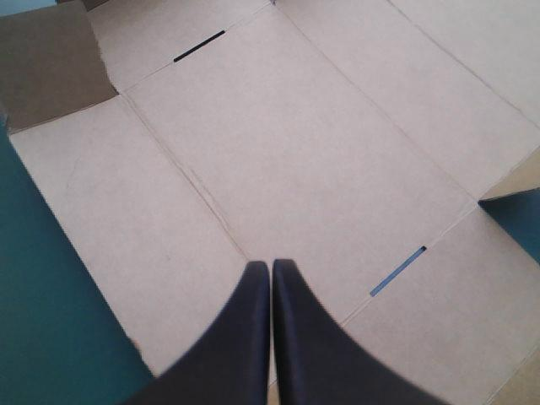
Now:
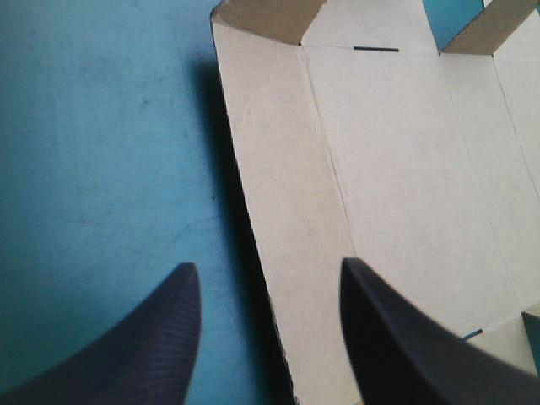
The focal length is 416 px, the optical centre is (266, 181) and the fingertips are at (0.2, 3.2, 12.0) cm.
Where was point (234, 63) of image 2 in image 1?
[43, 156]
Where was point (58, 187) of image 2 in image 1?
out of view
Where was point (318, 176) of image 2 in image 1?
[169, 197]
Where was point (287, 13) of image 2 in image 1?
[74, 84]
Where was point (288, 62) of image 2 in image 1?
[108, 116]
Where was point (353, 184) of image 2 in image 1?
[215, 183]
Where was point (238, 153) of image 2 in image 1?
[67, 230]
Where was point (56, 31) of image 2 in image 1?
out of view
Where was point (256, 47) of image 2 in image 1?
[65, 127]
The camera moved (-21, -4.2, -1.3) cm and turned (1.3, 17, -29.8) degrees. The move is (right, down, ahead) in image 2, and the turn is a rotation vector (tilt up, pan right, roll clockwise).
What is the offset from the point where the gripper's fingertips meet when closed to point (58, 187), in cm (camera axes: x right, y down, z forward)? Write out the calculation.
Same point in image 1: out of view, so can't triangulate
Depth by eye ≈ 23.2 cm
Right of the camera = (x − centre x) × depth / focal length = (58 − 266) × 23.2 / 416 = -11.6 cm
Down from the camera = (y − centre y) × depth / focal length = (187 − 181) × 23.2 / 416 = 0.3 cm
Offset = (right, down, depth) − fingertips = (-11.6, 0.3, 23.2) − (0.2, 3.2, 12.0) = (-11.8, -2.9, 11.2) cm
Between the fingers? no
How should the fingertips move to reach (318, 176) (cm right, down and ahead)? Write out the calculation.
Same point in image 1: (169, 197)
Lens distortion: small
With the camera's turn undone = (169, 197) rotated by (-1.3, -17, 29.8) degrees = (34, 118)
Shift in x = 34 − 318 = -284 px
Pixels from centre = 34 − 266 = -232 px
Depth = (focal length × move right − pixels from centre × move ahead) / shift = (416 × (-21) − (-232) × (-1.3)) / (-284) = (-8736 − 301.6) / (-284) = -9037.6 / (-284) = 31.8 cm
Right of the camera = (x − centre x) × depth / focal length = (318 − 266) × 31.8 / 416 = 4.0 cm
Down from the camera = (y − centre y) × depth / focal length = (176 − 181) × 31.8 / 416 = -0.4 cm
Offset = (right, down, depth) − fingertips = (4.0, -0.4, 31.8) − (0.2, 3.2, 12.0) = (3.8, -3.6, 19.8) cm
Between the fingers? no
